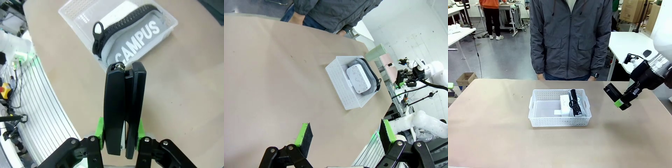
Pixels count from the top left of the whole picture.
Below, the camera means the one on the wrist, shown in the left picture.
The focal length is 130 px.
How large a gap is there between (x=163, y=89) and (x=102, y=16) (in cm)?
29.7

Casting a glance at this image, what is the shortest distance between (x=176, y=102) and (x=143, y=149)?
25.4cm

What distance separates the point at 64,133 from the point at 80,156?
0.50 meters

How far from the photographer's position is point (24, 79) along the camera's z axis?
2.018 feet

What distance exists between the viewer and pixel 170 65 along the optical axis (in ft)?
1.02

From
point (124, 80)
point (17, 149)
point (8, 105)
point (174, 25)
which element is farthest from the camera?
point (8, 105)

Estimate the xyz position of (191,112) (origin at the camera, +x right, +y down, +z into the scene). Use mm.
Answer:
(214, 69, 287)

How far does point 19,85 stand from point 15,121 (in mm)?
263

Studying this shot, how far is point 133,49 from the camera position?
0.29 m

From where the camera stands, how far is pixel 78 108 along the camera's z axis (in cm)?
36.9

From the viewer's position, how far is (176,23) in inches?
9.53

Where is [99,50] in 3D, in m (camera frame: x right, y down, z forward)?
(-0.026, -0.077, 0.256)

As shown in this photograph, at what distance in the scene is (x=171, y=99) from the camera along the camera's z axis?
11.97 inches

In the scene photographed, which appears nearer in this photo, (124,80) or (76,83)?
(124,80)

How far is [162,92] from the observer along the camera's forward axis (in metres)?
0.31

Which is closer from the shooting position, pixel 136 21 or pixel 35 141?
pixel 136 21

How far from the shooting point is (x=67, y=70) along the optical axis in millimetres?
387

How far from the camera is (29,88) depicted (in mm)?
599

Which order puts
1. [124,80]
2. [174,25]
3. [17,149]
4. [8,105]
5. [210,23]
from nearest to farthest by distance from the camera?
1. [124,80]
2. [174,25]
3. [210,23]
4. [17,149]
5. [8,105]

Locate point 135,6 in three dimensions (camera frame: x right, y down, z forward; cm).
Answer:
(5.9, -20.6, 27.2)

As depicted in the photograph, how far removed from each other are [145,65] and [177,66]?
0.09 meters

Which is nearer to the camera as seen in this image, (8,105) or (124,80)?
(124,80)

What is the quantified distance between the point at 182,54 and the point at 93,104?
0.29 meters
